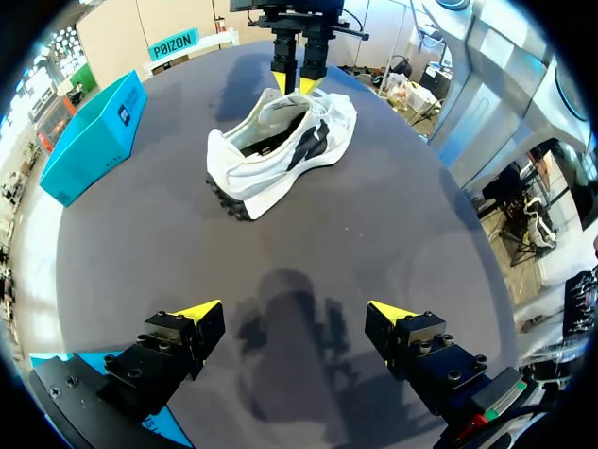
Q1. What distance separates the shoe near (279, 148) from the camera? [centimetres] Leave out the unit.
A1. 21.2

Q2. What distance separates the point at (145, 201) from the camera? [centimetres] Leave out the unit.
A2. 27.5

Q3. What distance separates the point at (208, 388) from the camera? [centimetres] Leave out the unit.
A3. 17.0

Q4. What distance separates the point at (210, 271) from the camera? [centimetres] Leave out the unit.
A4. 23.6

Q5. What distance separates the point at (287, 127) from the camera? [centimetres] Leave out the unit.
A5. 27.6

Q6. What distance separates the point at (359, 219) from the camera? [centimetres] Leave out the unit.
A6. 27.5

